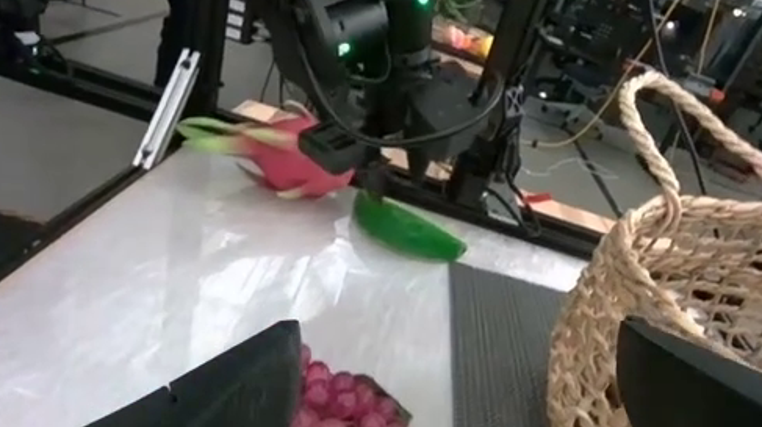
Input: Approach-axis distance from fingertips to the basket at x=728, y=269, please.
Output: approx. 33 centimeters
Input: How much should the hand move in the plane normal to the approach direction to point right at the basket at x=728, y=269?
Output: right: 26 centimeters, then down: 11 centimeters
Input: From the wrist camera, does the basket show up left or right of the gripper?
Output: right
